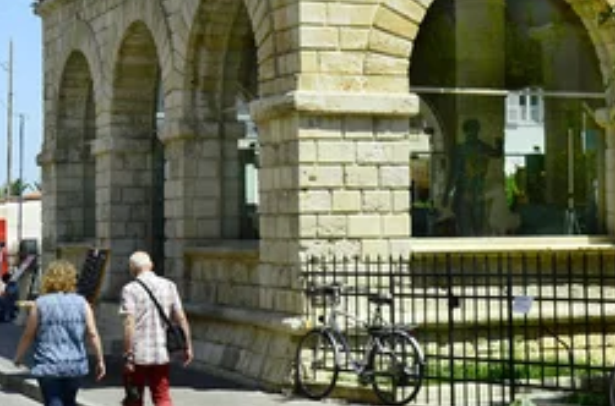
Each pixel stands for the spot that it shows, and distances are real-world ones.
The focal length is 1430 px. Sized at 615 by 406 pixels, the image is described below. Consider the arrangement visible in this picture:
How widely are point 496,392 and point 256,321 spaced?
10.4 ft

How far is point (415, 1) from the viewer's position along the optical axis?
15.7 meters

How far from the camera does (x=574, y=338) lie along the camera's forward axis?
52.9 ft

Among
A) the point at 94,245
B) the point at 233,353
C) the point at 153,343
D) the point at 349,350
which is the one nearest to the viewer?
the point at 153,343

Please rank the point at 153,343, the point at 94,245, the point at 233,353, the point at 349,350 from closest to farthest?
the point at 153,343 < the point at 349,350 < the point at 233,353 < the point at 94,245

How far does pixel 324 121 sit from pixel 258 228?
265cm

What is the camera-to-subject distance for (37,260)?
1106 inches

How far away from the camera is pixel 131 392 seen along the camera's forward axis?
1221cm

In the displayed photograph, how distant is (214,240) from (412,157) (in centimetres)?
386

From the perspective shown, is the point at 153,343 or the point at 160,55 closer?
the point at 153,343

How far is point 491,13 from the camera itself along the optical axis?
16.5 m

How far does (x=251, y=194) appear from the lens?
18.8 m

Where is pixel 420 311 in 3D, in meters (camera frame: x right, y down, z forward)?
(1.22, 1.18, 15.48)

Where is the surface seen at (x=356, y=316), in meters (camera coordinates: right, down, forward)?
(0.51, 1.17, 14.77)

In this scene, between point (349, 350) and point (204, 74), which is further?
point (204, 74)

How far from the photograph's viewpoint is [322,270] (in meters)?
15.2

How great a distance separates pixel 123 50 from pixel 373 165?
744 centimetres

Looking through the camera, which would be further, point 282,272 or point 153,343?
point 282,272

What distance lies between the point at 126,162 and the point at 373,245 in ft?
25.2

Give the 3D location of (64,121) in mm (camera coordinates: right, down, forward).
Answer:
(-4286, -1470, 25929)

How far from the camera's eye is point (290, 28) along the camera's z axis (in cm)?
1540

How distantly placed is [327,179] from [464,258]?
190 cm

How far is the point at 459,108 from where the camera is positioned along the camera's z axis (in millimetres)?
16483
